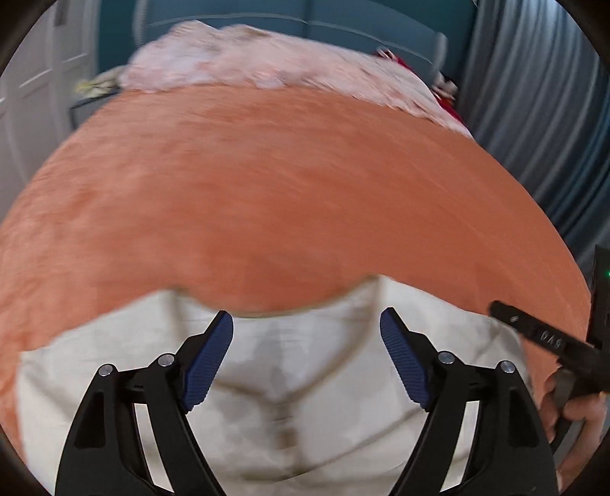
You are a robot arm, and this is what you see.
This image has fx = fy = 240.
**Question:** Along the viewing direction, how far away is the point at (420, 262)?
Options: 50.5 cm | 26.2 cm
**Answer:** 26.2 cm

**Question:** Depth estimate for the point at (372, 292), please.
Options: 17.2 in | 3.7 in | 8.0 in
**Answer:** 8.0 in

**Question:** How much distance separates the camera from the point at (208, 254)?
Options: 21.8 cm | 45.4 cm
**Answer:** 21.8 cm

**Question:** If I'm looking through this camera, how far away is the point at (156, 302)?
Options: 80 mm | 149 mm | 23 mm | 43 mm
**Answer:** 149 mm

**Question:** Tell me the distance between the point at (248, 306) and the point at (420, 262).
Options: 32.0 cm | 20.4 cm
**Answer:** 20.4 cm

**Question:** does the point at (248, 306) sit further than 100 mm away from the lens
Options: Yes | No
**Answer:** Yes

